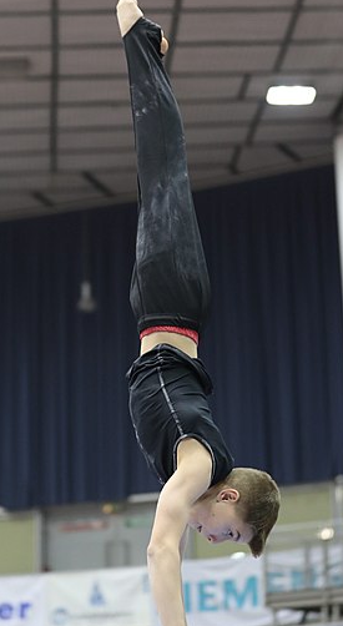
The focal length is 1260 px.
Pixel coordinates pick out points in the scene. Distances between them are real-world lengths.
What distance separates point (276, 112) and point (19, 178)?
12.9 ft

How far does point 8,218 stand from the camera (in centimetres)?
1894

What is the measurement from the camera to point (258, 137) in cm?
1634

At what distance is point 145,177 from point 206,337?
491 inches

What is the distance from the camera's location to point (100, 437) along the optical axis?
57.5 feet

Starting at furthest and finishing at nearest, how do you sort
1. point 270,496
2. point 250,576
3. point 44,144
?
point 44,144, point 250,576, point 270,496

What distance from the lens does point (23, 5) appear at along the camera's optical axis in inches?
503

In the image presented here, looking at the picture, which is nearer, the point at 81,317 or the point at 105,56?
the point at 105,56

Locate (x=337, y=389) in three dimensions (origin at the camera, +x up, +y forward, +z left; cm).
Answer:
(-100, 1638, -215)

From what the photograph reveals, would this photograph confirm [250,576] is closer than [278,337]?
Yes

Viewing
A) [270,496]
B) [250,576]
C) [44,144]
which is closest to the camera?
[270,496]

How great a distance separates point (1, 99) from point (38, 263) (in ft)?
13.8

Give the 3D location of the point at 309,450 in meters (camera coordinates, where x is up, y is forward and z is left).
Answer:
(-1.79, 16.40, -1.80)

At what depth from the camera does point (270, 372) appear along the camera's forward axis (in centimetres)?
1690

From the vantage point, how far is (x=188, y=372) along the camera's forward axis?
465 centimetres

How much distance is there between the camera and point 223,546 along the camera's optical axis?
17023mm

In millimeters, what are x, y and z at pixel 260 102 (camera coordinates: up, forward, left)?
(2532, 15200, -1067)

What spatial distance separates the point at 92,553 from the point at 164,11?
8.24 metres

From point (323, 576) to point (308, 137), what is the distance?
6.04 m

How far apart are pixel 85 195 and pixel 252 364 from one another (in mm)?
3607

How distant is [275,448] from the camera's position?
16527mm

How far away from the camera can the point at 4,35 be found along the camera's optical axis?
43.7 ft

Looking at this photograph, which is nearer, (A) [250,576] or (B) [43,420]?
(A) [250,576]
